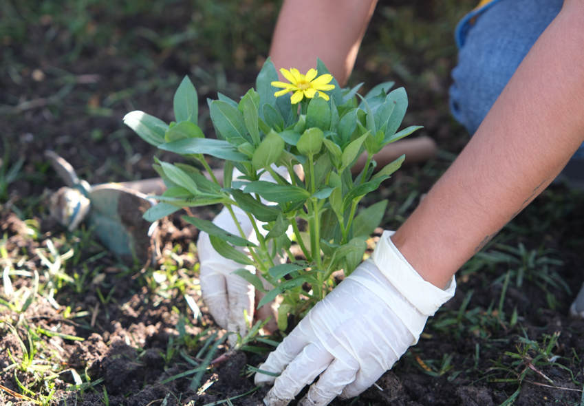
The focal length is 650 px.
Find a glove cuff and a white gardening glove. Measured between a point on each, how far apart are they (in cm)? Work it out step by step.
Glove cuff: pixel (409, 278), depth ≈ 68.7 cm
White gardening glove: pixel (230, 284), depth ≈ 79.5 cm
Gap across the image ≈ 20.3 cm
Depth gap = 79.5 - 68.7 = 10.8 cm
Distance = √(gap across the image² + depth gap²) = √(20.3² + 10.8²) = 23.0 cm
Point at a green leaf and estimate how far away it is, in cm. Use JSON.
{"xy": [206, 148], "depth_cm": 60.2}
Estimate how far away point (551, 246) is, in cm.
97.3
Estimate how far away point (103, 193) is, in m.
0.936
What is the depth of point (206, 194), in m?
0.639
